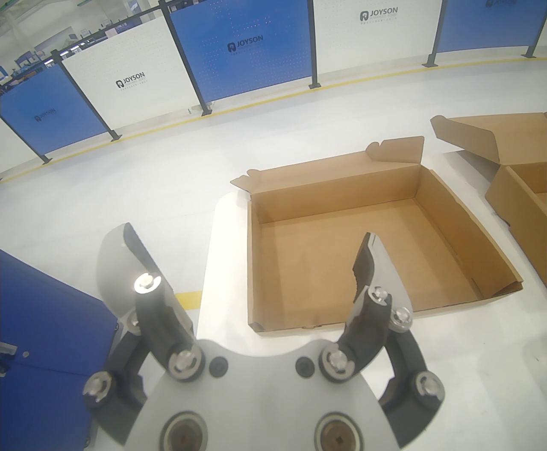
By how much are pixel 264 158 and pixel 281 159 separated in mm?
161

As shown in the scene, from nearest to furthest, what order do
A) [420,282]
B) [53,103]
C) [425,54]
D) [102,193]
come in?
[420,282]
[102,193]
[425,54]
[53,103]

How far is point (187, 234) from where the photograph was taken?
4.922ft

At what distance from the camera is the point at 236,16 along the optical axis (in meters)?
2.040

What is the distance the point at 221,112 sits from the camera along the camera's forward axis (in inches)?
107.75

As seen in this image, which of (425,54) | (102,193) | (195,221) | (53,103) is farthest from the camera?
(53,103)

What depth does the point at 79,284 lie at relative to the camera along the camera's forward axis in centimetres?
142.2

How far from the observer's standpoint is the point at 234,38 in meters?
2.208

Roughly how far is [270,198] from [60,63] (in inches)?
140.71

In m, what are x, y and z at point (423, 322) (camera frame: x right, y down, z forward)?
(0.208, 0.127, 0.257)

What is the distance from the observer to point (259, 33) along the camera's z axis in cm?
218.7

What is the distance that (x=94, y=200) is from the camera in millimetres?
2049

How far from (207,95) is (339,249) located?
3.089 meters

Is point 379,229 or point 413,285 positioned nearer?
point 413,285

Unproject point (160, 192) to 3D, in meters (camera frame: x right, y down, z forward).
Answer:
(-0.973, -0.308, 1.880)

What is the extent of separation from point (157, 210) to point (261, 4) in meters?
2.357

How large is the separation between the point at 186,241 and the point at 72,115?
298.9 centimetres

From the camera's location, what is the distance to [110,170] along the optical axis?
2388 millimetres

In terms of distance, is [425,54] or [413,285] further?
[425,54]

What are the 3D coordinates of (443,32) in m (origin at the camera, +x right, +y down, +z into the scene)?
(2.094, -2.272, 2.089)

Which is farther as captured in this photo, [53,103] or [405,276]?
[53,103]

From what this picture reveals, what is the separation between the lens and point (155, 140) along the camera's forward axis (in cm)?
261.8

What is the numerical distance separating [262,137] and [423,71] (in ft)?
7.361
